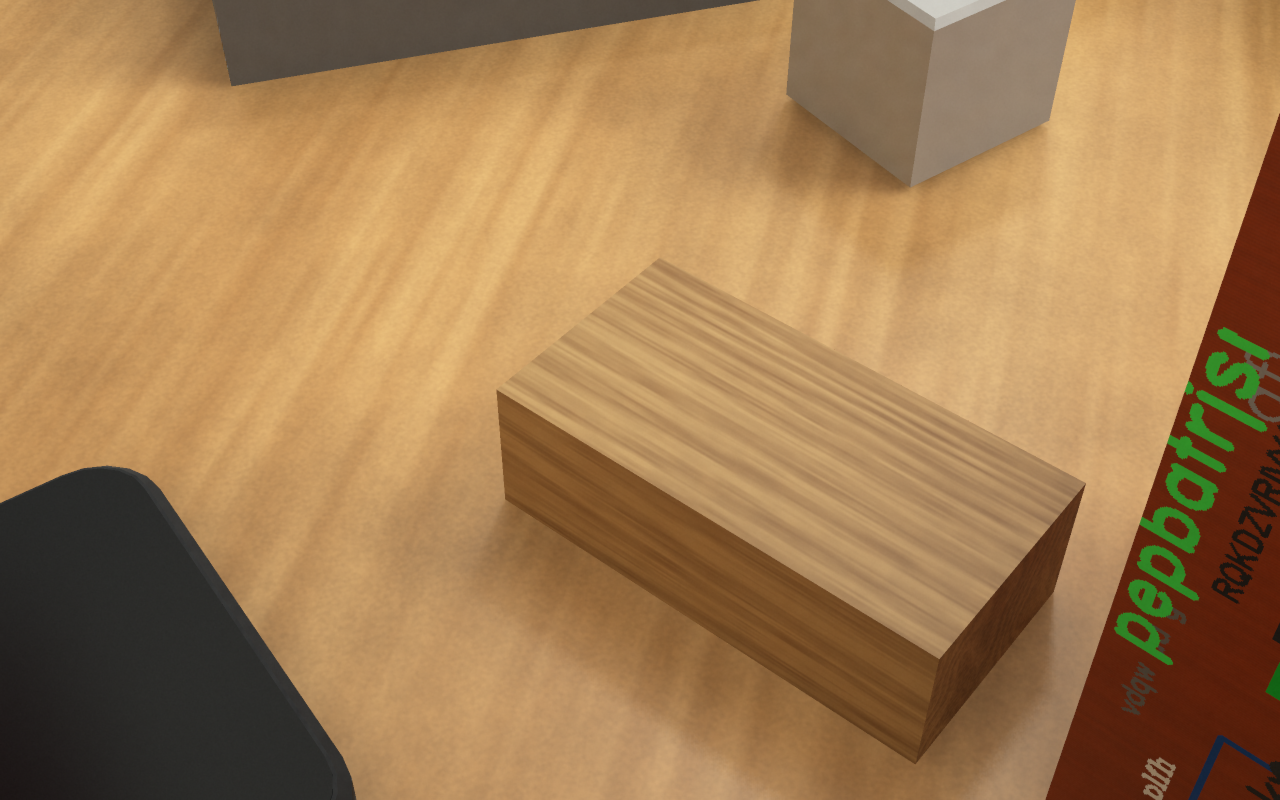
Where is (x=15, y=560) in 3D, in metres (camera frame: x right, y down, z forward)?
(-0.080, 0.020, 0.210)

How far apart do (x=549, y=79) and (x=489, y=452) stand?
92 mm

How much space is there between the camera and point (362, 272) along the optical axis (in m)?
0.262

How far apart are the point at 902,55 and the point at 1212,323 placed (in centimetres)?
13.9

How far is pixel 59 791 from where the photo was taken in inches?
7.34

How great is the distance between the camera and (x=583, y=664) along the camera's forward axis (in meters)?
0.209

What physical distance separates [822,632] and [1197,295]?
0.332 feet

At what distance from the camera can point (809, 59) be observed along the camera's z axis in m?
0.284

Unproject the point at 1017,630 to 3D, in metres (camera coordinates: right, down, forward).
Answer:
(0.048, 0.029, 0.210)

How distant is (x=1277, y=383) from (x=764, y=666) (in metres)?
0.092

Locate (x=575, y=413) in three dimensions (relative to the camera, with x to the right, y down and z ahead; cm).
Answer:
(-0.8, 0.2, 21.0)

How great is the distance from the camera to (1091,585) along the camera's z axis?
0.218 metres

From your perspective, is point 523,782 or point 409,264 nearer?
point 523,782

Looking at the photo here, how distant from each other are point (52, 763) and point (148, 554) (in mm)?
31

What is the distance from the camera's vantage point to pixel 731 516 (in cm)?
19.8

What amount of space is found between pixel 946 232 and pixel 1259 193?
0.482ft

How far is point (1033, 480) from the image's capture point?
7.97 inches

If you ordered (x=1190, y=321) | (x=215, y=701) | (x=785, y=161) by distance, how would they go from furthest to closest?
1. (x=785, y=161)
2. (x=1190, y=321)
3. (x=215, y=701)

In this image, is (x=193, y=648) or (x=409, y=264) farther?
(x=409, y=264)

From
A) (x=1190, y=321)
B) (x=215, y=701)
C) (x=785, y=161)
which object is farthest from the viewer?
(x=785, y=161)

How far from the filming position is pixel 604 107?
11.55 inches

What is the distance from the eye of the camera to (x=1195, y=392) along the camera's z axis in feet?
0.452
